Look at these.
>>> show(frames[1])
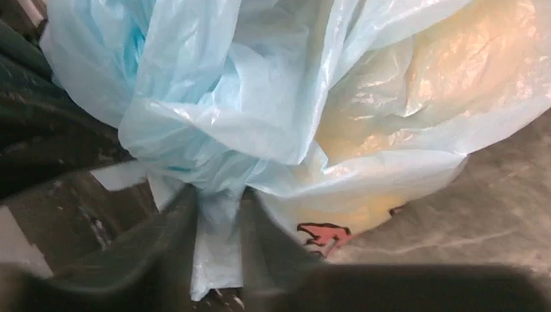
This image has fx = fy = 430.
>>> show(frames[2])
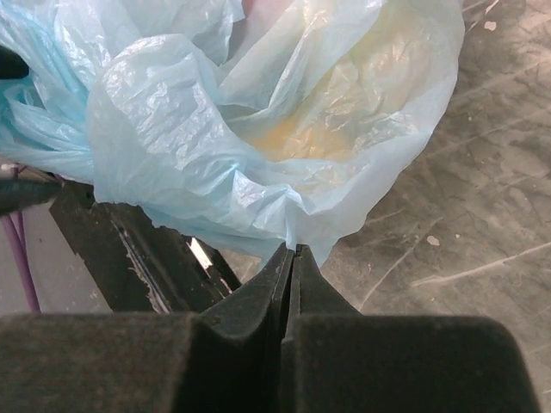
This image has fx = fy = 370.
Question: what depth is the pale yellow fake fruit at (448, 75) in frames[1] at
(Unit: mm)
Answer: 145 mm

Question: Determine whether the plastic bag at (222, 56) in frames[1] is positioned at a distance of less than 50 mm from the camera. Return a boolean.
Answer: False

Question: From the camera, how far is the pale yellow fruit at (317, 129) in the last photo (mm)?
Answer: 168 mm

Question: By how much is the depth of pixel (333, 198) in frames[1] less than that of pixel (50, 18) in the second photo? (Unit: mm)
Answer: 28 mm

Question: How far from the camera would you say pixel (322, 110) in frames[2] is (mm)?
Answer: 166 mm

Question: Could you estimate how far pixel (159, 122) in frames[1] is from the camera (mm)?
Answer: 121 mm

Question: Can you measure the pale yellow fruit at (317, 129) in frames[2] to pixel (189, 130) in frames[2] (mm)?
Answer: 60 mm

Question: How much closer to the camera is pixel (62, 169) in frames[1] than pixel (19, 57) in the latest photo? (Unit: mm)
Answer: 38 mm

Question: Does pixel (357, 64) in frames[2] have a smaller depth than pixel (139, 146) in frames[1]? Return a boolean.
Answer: False

